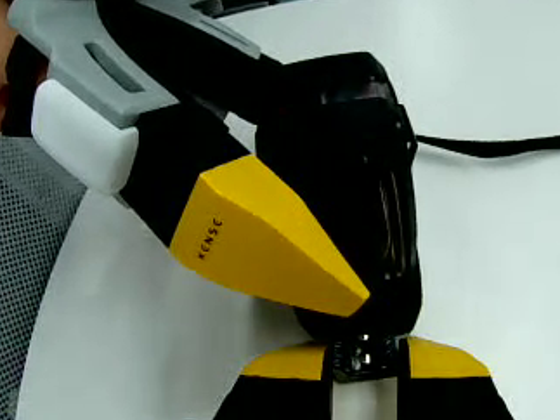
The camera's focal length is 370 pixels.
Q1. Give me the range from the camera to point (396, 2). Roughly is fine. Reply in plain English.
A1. The camera sees point (396, 2) at a depth of 326 mm.

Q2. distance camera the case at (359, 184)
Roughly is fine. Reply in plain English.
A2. The z-distance from the camera to the case at (359, 184) is 95 mm.

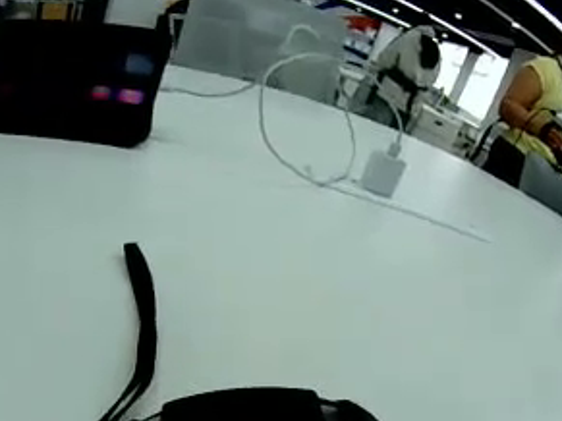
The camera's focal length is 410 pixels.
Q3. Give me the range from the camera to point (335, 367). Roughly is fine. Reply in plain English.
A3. The camera sees point (335, 367) at a depth of 219 mm.

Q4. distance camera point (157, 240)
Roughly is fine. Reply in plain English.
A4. The z-distance from the camera to point (157, 240) is 276 mm.

